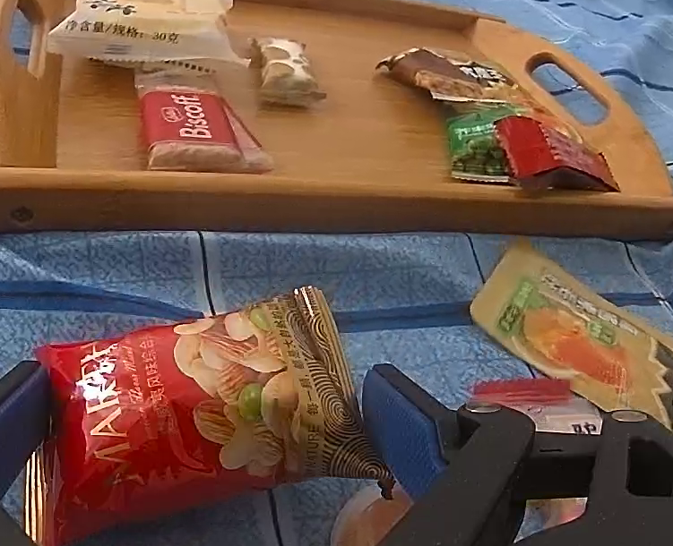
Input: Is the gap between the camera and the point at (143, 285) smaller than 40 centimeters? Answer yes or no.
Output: Yes.
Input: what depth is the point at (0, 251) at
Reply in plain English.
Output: About 18.8 centimeters.
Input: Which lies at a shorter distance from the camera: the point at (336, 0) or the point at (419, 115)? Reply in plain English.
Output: That's the point at (419, 115).
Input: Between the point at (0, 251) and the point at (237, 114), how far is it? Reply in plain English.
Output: It comes to 14.5 centimeters.
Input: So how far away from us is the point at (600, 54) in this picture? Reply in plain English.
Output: It's about 52.7 centimeters away.
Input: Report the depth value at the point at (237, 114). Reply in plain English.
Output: I'd say 30.2 centimeters.
